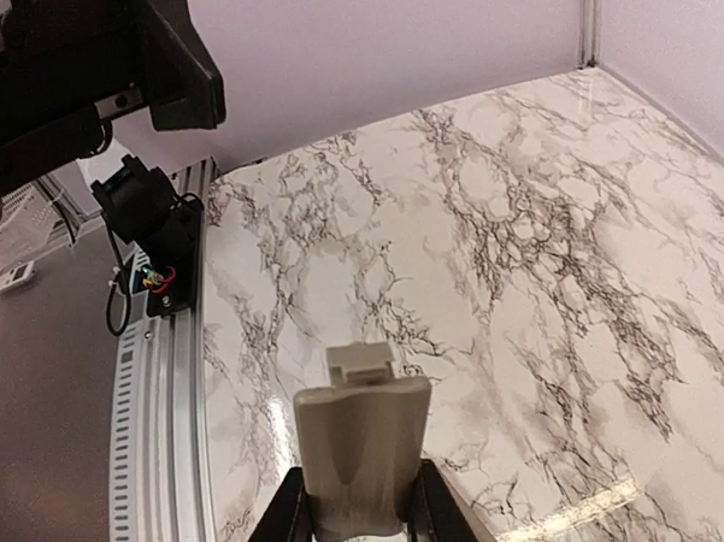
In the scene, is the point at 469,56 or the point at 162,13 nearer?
the point at 162,13

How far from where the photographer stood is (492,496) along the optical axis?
0.890 ft

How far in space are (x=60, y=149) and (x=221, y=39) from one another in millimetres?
483

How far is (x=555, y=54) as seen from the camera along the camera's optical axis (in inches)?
25.88

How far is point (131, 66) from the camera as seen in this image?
0.140 metres

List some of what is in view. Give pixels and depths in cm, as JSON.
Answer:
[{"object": "small flat grey-tan cover plate", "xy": [362, 443], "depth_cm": 7.2}, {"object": "marbled worktop", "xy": [514, 228], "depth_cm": 42.3}]

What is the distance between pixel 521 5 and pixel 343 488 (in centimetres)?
75.6

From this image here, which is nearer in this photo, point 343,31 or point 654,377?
point 654,377

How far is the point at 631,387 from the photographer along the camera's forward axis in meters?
0.291

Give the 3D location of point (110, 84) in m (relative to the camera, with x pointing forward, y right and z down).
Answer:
(0.137, -0.103, -0.077)

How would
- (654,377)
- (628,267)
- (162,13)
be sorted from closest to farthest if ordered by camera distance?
1. (162,13)
2. (654,377)
3. (628,267)

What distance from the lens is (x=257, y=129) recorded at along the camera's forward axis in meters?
0.633

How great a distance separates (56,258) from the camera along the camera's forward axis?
611 mm

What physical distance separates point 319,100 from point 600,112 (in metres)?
0.436

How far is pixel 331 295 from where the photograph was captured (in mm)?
424

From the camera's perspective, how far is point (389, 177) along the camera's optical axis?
0.519m

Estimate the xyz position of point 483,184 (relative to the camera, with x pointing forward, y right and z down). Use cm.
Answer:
(47.5, 14.5, -10.2)

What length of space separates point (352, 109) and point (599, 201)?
0.411m
